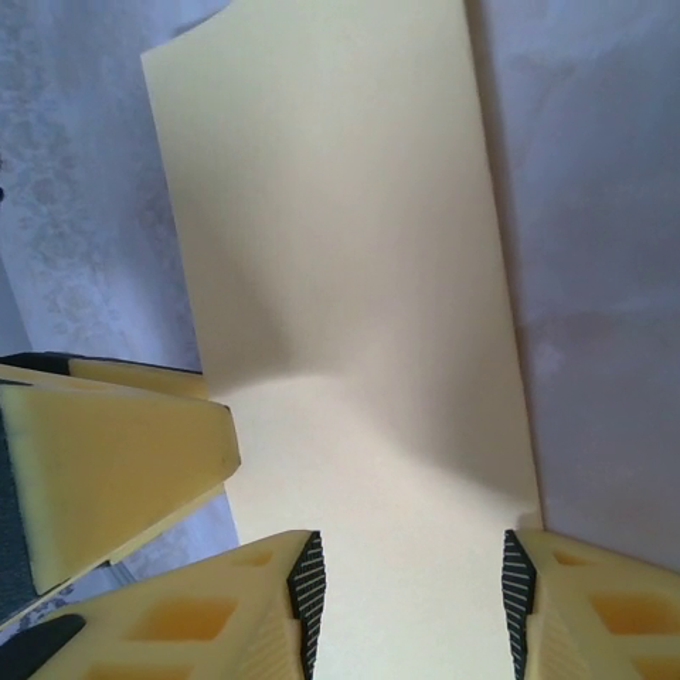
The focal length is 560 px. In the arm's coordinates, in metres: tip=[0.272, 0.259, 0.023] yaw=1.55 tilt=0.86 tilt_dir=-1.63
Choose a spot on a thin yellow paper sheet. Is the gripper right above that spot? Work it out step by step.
Thin yellow paper sheet: at (320, 131)
Going straight down, the gripper lands at: (469, 520)
Error right in the image ≈ -0.039 m
Error up in the image ≈ 0.065 m
Image right, in the arm's axes = (cos(yaw), sin(yaw)) = (cos(1.55), sin(1.55)) = (0.021, 1.000)
Image up, in the arm's axes = (-sin(yaw), cos(yaw)) = (-1.000, 0.021)
Move = error right × image right + error up × image up = -0.039 × (0.021, 1.000) + 0.065 × (-1.000, 0.021) = (-0.066, -0.038) m
Goal = tip + move = (0.272, 0.259) + (-0.066, -0.038) = (0.206, 0.221) m
Distance to move = √((-0.066)² + (-0.038)²) = 0.076 m
Lined up (within 0.02 m)? 0.076 ≥ 0.02, so no
